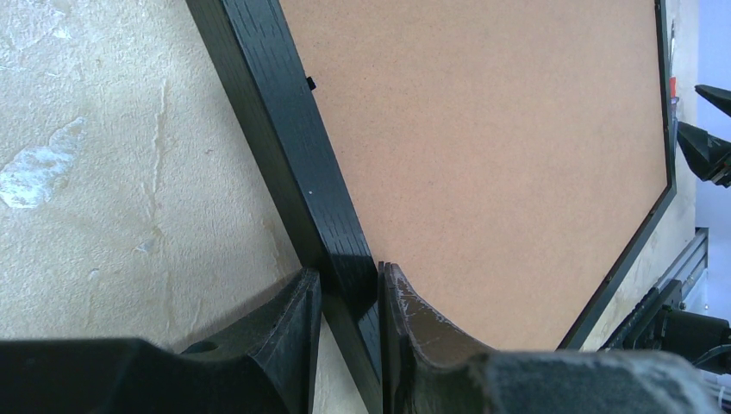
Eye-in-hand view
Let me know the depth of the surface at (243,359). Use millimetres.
57 millimetres
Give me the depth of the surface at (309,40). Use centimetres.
13.6 centimetres
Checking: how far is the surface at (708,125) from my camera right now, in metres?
0.584 metres
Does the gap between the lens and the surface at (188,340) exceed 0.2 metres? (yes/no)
no
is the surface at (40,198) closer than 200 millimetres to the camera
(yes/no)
yes
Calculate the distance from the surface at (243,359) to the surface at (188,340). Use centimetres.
8.7 centimetres
